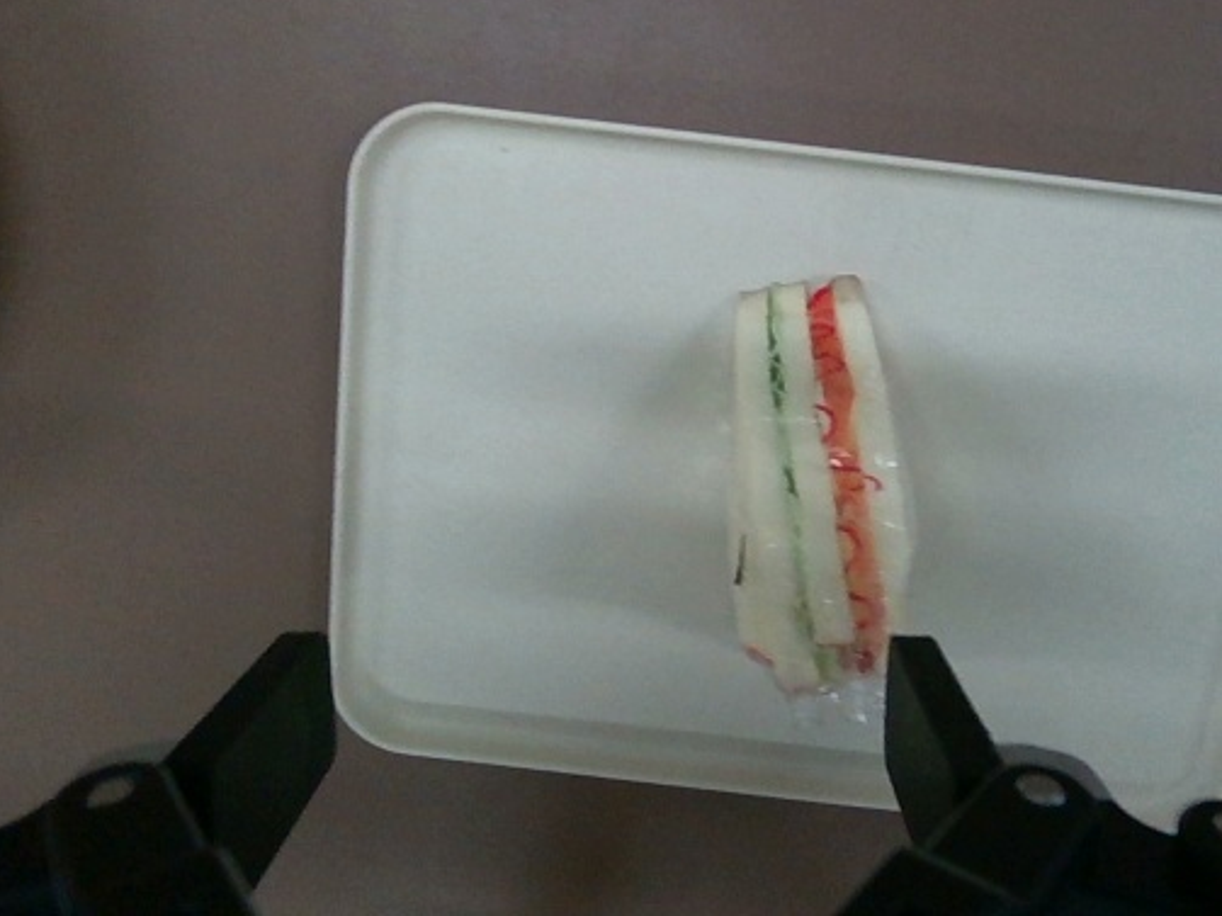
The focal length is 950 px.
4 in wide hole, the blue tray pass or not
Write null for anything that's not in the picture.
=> null
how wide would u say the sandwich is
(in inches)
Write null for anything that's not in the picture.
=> 2.5 in.
